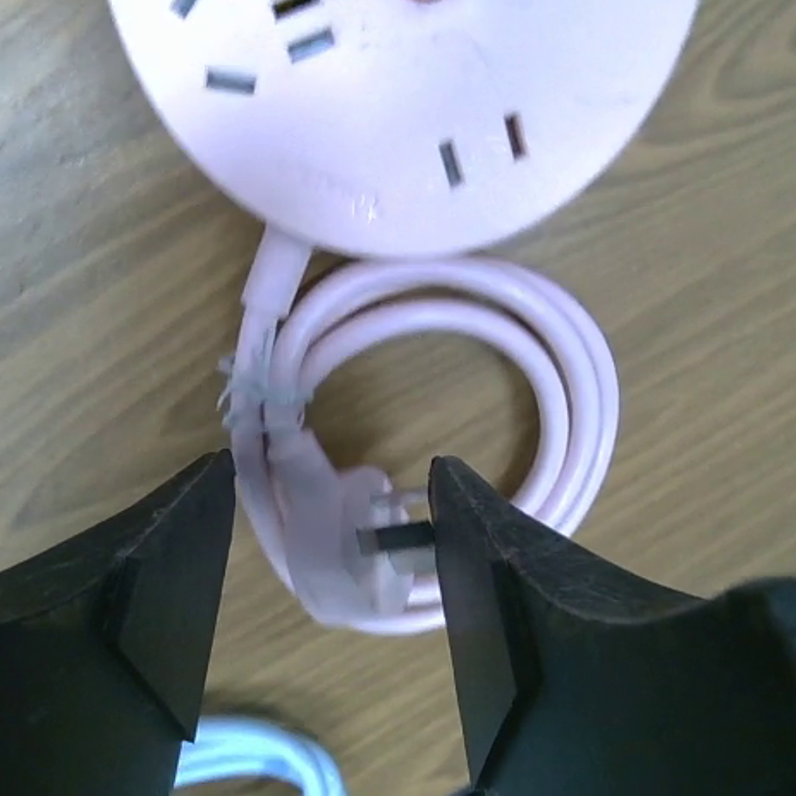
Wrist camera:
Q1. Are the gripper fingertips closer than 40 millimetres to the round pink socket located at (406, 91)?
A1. Nope

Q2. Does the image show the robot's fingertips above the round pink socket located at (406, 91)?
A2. Nope

